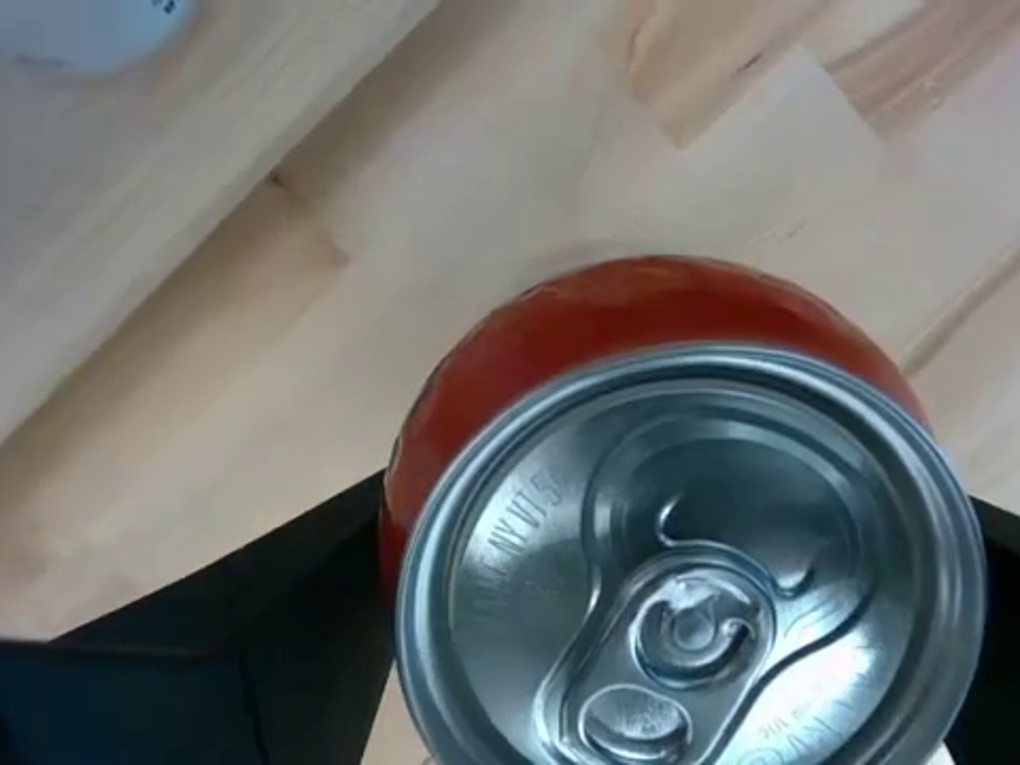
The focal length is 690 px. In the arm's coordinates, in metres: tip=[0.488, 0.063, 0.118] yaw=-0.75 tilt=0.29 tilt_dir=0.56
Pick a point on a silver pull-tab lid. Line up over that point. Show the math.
Silver pull-tab lid: pixel (683, 557)
Where the gripper would land: (650, 500)
Gap right in the picture ≈ -0.002 m
Gap up in the picture ≈ 0.002 m
Picture right, in the arm's axes = (cos(yaw), sin(yaw)) = (cos(-0.75), sin(-0.75)) = (0.732, -0.682)
Picture up, in the arm's axes = (-sin(yaw), cos(yaw)) = (0.682, 0.732)
Move = gap right * picture right + gap up * picture up = -0.002 * (0.732, -0.682) + 0.002 * (0.682, 0.732) = (0.000, 0.003) m
Goal = tip + move = (0.488, 0.063) + (0.000, 0.003) = (0.488, 0.066) m
Length of the move = sqrt(0.000^2 + 0.003^2) = 0.003 m
Lined up to begin with (within 0.02 m)? 0.003 < 0.02, so yes
